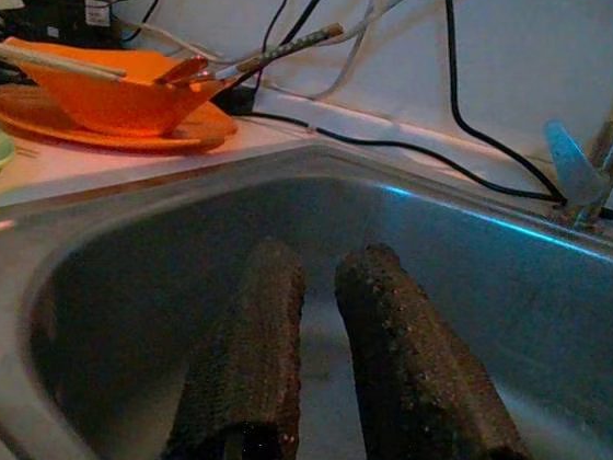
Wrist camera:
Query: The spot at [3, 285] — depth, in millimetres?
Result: About 174 mm.
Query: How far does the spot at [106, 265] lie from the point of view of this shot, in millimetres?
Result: About 240 mm.
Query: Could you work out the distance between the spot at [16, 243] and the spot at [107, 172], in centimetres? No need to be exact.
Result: About 12 cm.
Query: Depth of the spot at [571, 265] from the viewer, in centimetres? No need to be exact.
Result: About 36 cm.
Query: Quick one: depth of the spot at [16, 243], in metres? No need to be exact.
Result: About 0.20 m.
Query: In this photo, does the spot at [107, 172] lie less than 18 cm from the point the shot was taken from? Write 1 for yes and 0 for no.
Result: 0
